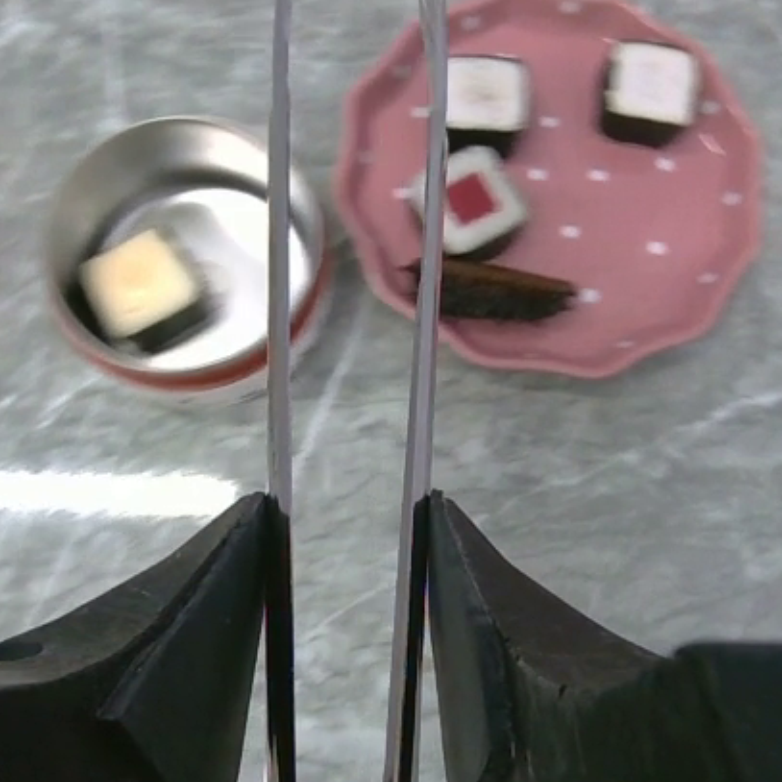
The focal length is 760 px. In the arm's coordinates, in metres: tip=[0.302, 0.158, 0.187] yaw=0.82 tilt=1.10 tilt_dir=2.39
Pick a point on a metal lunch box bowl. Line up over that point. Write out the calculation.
Metal lunch box bowl: at (189, 175)
Going straight down, the gripper lands at: (364, 559)
Offset right in the image ≈ -0.080 m
Offset up in the image ≈ 0.168 m
Image right, in the arm's axes = (cos(yaw), sin(yaw)) = (cos(0.82), sin(0.82)) = (0.682, 0.731)
Image up, in the arm's axes = (-sin(yaw), cos(yaw)) = (-0.731, 0.682)
Move = offset right × image right + offset up × image up = -0.080 × (0.682, 0.731) + 0.168 × (-0.731, 0.682) = (-0.177, 0.056) m
Target = tip + move = (0.302, 0.158) + (-0.177, 0.056) = (0.125, 0.214) m
Distance to move = √((-0.177)² + 0.056²) = 0.186 m
Lined up before moving (within 0.02 m)? 0.186 ≥ 0.02, so no
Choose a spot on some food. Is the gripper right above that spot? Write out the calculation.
Food: at (650, 98)
Going straight down, the gripper lands at: (364, 559)
Offset right in the image ≈ 0.130 m
Offset up in the image ≈ 0.206 m
Image right, in the arm's axes = (cos(yaw), sin(yaw)) = (cos(0.82), sin(0.82)) = (0.682, 0.731)
Image up, in the arm's axes = (-sin(yaw), cos(yaw)) = (-0.731, 0.682)
Move = offset right × image right + offset up × image up = 0.130 × (0.682, 0.731) + 0.206 × (-0.731, 0.682) = (-0.062, 0.236) m
Target = tip + move = (0.302, 0.158) + (-0.062, 0.236) = (0.240, 0.394) m
Distance to move = √((-0.062)² + 0.236²) = 0.244 m
Lined up (within 0.02 m)? 0.244 ≥ 0.02, so no
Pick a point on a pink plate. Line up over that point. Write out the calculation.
Pink plate: at (650, 229)
Going straight down, the gripper lands at: (364, 559)
Offset right in the image ≈ 0.133 m
Offset up in the image ≈ 0.152 m
Image right, in the arm's axes = (cos(yaw), sin(yaw)) = (cos(0.82), sin(0.82)) = (0.682, 0.731)
Image up, in the arm's axes = (-sin(yaw), cos(yaw)) = (-0.731, 0.682)
Move = offset right × image right + offset up × image up = 0.133 × (0.682, 0.731) + 0.152 × (-0.731, 0.682) = (-0.020, 0.201) m
Target = tip + move = (0.302, 0.158) + (-0.020, 0.201) = (0.282, 0.359) m
Distance to move = √((-0.020)² + 0.201²) = 0.202 m
Lined up before moving (within 0.02 m)? 0.202 ≥ 0.02, so no
